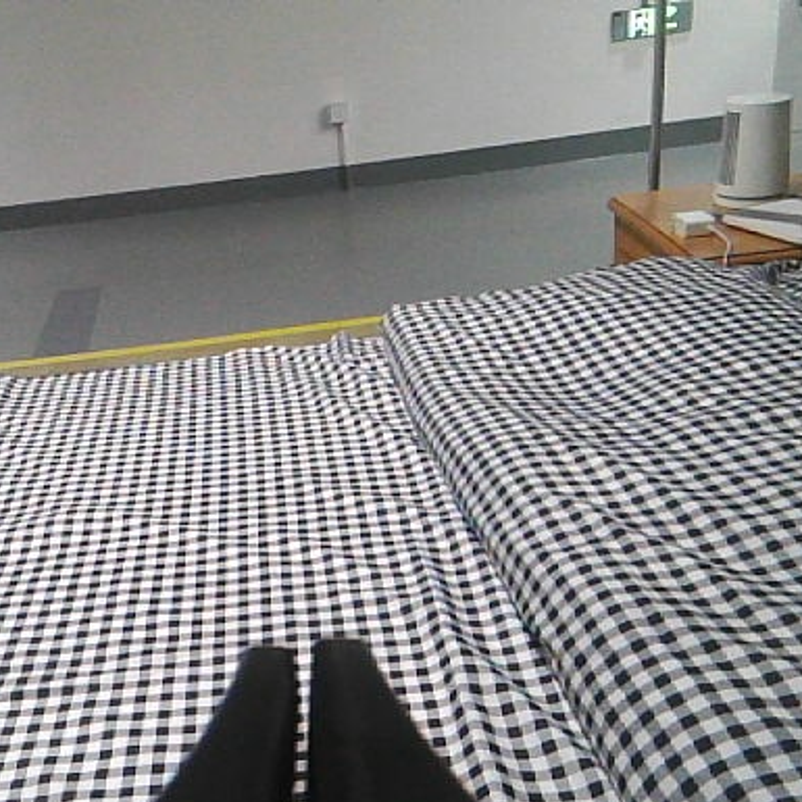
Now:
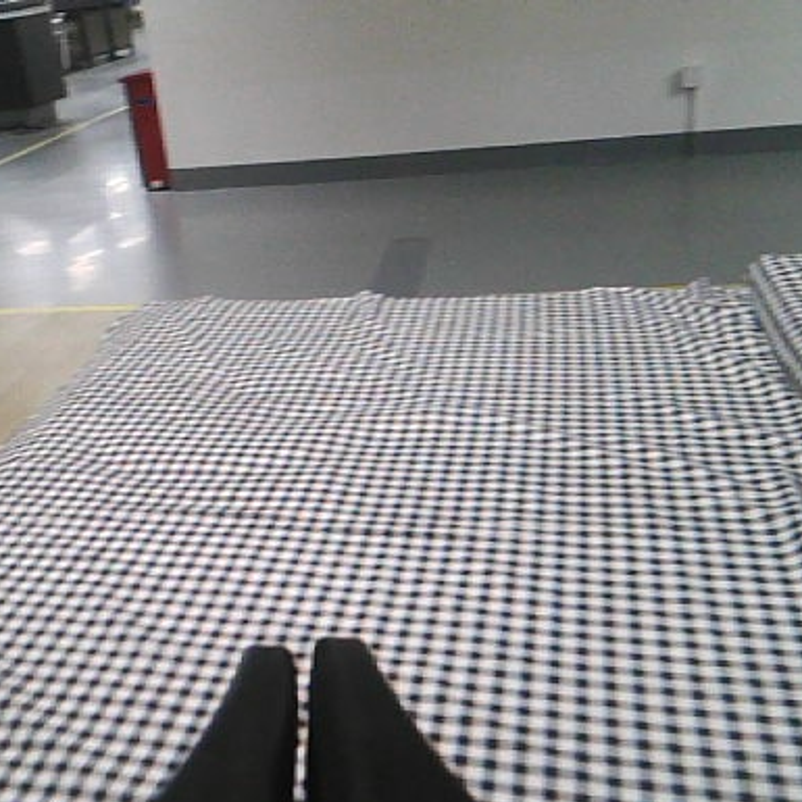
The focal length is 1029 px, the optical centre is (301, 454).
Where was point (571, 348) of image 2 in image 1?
[213, 423]
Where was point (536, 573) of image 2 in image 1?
[163, 725]
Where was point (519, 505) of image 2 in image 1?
[150, 632]
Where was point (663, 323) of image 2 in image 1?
[305, 385]
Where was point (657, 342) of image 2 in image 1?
[298, 407]
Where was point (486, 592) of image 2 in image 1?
[103, 764]
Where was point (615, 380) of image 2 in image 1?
[257, 457]
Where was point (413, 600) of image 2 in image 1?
[14, 794]
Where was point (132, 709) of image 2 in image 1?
out of view
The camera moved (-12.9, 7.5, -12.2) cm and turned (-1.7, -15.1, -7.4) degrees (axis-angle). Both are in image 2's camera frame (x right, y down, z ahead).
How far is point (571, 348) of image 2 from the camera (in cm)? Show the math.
Same point in image 1: (213, 423)
Lens distortion: small
Without the rotation = (213, 423) rotated by (1.7, 15.1, 7.4) degrees = (493, 398)
Parallax in x = 493 - 571 = -78 px
Pixels from centre = 493 - 301 = 192 px
Depth = (focal length * move right - pixels from centre * move ahead) / parallax = (1029 * (-12.9) - 192 * (-12.2)) / (-78) = (-13274.1 - (-2342.4)) / (-78) = -10931.7 / (-78) = 140.2 cm
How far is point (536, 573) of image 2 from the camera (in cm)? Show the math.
Same point in image 1: (163, 725)
Lens distortion: small
Without the rotation = (163, 725) rotated by (1.7, 15.1, 7.4) degrees = (403, 689)
Parallax in x = 403 - 536 = -133 px
Pixels from centre = 403 - 301 = 102 px
Depth = (focal length * move right - pixels from centre * move ahead) / parallax = (1029 * (-12.9) - 102 * (-12.2)) / (-133) = (-13274.1 - (-1244.4)) / (-133) = -12029.7 / (-133) = 90.4 cm
